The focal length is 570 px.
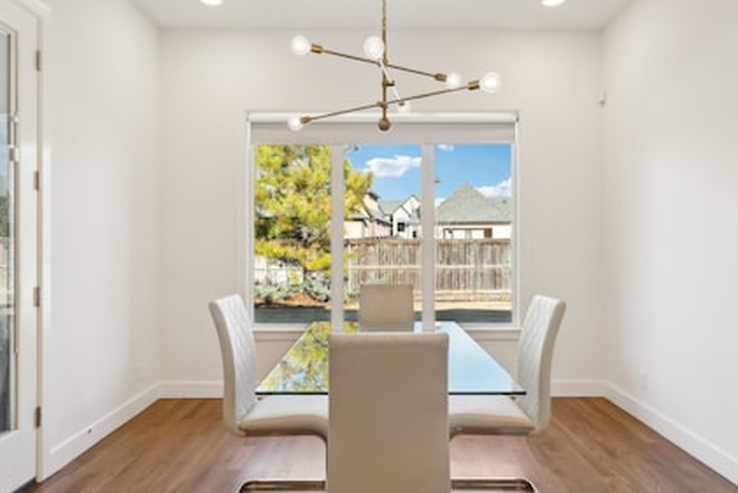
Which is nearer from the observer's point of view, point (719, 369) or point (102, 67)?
point (719, 369)

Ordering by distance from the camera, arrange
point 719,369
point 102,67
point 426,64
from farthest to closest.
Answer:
point 426,64 → point 102,67 → point 719,369

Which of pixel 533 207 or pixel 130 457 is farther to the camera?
pixel 533 207

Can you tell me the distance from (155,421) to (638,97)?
3970mm

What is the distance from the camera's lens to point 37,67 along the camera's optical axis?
2943mm

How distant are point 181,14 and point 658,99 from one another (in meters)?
3.36

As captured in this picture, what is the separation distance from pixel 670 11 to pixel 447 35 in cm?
160

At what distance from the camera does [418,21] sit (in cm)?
426

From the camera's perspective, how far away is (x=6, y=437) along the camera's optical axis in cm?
269

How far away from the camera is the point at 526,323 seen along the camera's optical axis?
2.87 m

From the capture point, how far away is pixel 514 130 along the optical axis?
4.61 meters

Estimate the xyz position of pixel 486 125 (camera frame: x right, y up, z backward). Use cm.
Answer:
(96, 99, -463)

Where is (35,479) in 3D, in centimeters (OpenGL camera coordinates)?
(-167, -117, -290)

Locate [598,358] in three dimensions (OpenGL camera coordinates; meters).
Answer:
(1.82, -0.89, -4.45)

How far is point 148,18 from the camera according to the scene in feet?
13.9

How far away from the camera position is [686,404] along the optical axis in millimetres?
3248

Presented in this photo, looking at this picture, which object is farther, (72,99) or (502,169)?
(502,169)

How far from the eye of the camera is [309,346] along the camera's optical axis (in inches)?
115

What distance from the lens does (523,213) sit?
14.7 ft

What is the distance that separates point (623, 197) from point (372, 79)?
2.09 metres

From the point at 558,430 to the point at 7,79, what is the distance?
3.64 meters

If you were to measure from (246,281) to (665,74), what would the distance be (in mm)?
3288

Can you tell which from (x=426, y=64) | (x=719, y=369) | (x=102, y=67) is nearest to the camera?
(x=719, y=369)
